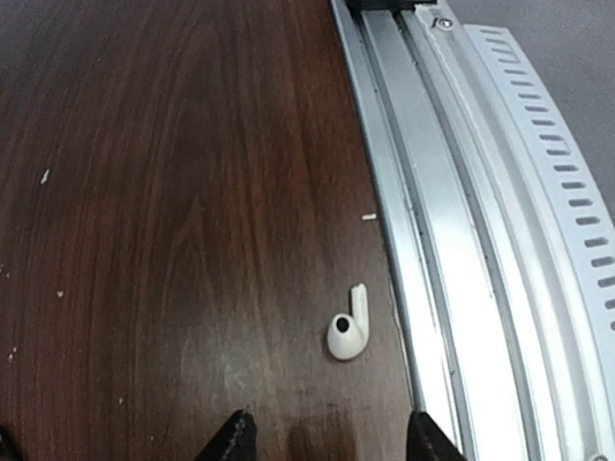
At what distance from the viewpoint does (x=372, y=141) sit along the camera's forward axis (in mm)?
191

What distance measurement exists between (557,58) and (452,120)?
0.411 feet

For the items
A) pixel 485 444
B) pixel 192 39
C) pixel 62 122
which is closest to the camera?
pixel 485 444

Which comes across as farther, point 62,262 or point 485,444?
point 62,262

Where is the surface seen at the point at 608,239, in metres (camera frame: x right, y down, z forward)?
(0.157, 0.005, 0.161)

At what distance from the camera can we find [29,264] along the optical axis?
16.8cm

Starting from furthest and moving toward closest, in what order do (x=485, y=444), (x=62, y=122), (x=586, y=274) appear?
1. (x=62, y=122)
2. (x=586, y=274)
3. (x=485, y=444)

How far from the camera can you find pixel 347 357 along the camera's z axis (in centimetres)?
14.3

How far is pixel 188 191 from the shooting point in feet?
0.60

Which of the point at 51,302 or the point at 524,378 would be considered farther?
the point at 51,302

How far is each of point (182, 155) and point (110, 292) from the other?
7.8 cm

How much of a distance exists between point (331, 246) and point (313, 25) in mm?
161

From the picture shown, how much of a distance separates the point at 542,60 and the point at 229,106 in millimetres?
215

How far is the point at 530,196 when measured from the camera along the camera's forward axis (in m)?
0.17

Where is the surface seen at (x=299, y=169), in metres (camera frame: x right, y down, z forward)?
(-0.004, -0.029, 0.185)

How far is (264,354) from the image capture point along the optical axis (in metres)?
0.15

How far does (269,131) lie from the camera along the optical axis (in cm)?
19.6

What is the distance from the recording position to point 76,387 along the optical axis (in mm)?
141

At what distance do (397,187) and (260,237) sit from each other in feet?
0.22

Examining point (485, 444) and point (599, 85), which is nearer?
point (485, 444)

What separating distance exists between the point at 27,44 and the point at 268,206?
0.963 feet

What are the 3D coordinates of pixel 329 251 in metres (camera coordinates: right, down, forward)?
(0.009, 0.009, 0.166)

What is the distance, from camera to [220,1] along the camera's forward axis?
258mm
